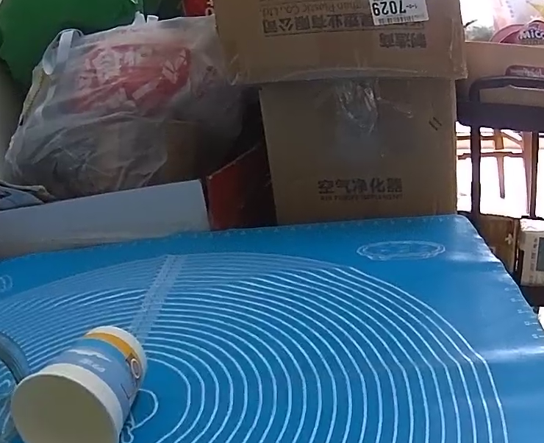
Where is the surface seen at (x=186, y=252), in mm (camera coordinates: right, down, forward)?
(-98, 34, 624)

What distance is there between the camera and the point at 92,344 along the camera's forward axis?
0.332m

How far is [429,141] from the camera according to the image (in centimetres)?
66.6

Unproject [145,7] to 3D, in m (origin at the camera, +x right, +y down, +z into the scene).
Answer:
(-0.195, -0.365, 0.855)

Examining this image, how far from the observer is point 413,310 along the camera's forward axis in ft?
1.453

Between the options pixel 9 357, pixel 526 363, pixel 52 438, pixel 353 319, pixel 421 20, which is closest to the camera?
pixel 52 438

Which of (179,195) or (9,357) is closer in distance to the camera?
(9,357)

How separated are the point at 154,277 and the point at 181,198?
0.134 meters

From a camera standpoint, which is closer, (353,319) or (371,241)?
(353,319)

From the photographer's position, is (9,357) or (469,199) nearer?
(9,357)

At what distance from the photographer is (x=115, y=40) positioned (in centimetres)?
73.6

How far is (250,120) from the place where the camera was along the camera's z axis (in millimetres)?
823

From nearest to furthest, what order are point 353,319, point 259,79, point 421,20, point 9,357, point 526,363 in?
point 9,357, point 526,363, point 353,319, point 421,20, point 259,79

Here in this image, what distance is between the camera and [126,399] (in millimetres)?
309

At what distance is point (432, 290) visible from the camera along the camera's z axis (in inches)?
18.58

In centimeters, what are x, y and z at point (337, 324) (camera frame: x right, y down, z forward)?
(5.3, 8.1, 43.3)

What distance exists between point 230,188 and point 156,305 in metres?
0.244

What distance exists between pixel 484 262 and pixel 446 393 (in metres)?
0.222

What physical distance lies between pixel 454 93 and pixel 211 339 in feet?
1.431

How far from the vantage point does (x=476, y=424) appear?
0.984 feet

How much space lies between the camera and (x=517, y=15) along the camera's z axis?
70.0cm

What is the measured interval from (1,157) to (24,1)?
0.908 ft

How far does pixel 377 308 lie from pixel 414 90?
319 millimetres
